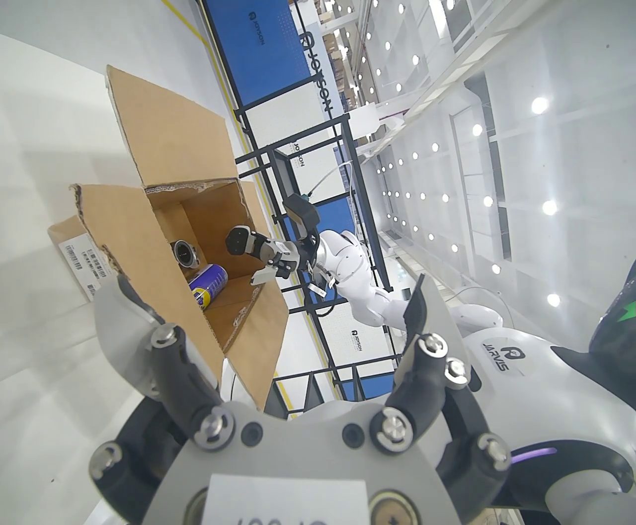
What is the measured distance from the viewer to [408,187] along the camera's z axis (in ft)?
19.812

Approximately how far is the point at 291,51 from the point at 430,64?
2.859m

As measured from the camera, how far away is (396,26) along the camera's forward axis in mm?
4098

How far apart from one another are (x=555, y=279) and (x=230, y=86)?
18.798ft

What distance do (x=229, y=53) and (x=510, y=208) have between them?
5.039m

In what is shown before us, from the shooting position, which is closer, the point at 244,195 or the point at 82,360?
the point at 82,360

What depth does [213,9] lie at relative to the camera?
2.564 metres

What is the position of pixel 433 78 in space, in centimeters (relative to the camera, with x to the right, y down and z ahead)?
(229.5, -333.9, 401.3)

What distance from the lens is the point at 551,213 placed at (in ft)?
11.506

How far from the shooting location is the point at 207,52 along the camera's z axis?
257.9 centimetres

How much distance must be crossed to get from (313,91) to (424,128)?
341.0cm

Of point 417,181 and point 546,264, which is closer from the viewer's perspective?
point 546,264

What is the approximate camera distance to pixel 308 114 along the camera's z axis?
287.6 cm

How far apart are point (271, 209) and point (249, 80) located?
5.163 ft

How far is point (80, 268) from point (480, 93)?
19.255ft

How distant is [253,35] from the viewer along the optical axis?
2629 mm

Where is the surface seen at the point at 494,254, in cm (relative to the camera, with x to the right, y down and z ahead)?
(371.7, -24.5, 449.2)

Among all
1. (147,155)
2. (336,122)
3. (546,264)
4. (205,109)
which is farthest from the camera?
(546,264)

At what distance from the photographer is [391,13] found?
13.083 feet

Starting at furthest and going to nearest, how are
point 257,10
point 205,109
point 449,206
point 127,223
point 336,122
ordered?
point 449,206
point 257,10
point 336,122
point 205,109
point 127,223

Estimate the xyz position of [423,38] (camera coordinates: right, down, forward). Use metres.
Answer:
(2.052, -3.927, 3.798)

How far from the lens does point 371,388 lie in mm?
3548

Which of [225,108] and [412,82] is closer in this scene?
[225,108]
